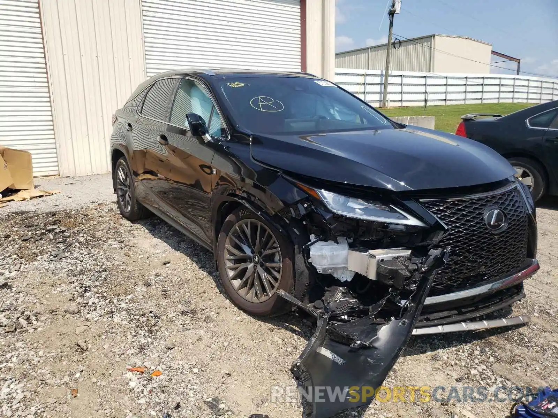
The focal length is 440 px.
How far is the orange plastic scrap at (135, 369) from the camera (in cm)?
276.0
